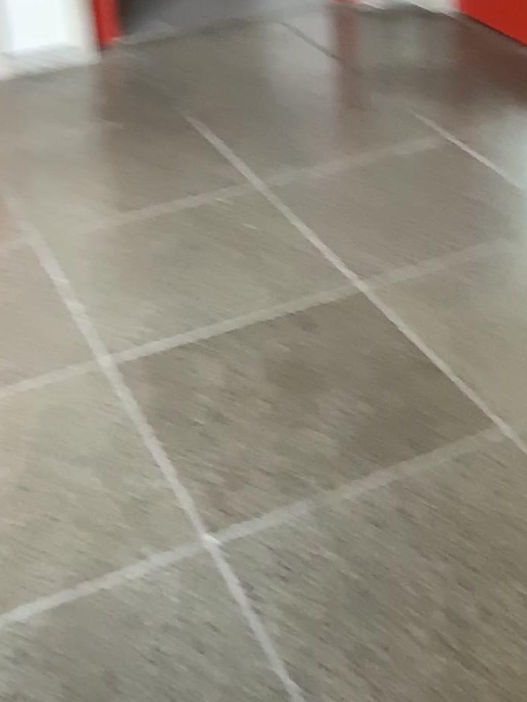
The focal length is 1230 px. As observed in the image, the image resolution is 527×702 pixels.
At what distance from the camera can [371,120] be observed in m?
4.03

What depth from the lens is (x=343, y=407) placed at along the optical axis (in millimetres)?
2721

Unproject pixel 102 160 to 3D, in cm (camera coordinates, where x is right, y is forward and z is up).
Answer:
(-51, 389, 60)

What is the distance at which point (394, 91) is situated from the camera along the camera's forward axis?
13.9 feet

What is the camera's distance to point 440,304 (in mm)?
3040

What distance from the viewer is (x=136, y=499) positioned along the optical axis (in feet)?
8.29

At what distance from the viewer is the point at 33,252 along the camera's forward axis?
3408 millimetres

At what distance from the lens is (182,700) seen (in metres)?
2.10

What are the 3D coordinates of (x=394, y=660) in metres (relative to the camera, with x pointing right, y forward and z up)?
(0.22, 2.13, -0.52)

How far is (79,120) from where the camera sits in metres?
4.18

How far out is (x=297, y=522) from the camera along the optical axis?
7.98 feet

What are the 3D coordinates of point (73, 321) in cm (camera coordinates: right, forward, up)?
(-47, 310, 8)

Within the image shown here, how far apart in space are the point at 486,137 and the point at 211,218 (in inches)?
38.6
